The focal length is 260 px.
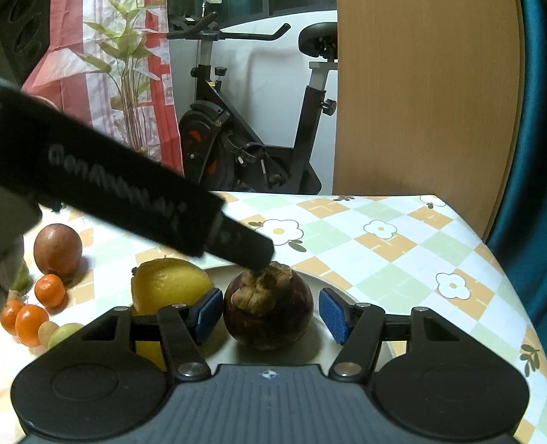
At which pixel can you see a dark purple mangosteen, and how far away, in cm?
[268,310], 11.8 cm

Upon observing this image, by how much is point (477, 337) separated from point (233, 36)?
1.274 metres

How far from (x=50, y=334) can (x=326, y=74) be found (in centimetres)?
84.7

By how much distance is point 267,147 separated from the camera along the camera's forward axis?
938 millimetres

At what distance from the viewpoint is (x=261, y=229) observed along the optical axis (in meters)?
0.310

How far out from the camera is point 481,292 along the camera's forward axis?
0.629 ft

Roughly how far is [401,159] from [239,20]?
1.325 m

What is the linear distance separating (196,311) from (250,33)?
133.4cm

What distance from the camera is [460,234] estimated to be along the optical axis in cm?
28.0

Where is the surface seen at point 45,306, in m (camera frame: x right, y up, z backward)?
(-0.226, -0.084, -0.182)

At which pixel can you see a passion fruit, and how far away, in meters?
[58,249], 0.201 meters

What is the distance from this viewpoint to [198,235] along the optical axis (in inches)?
2.77

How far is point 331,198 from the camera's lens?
0.381 m

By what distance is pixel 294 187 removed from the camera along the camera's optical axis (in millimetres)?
969

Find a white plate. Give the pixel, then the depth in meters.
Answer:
(312,342), 0.154 meters

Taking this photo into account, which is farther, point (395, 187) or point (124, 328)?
point (395, 187)

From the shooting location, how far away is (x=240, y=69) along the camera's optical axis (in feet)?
3.901

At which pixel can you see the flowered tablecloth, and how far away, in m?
(395,249), 0.261 m

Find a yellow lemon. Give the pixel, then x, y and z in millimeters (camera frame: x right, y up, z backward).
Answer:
(170, 287), at (-60, -38, -144)

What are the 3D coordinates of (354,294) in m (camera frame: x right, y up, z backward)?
(0.068, -0.061, -0.211)

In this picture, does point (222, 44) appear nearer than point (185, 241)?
No

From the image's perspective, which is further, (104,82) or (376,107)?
(104,82)
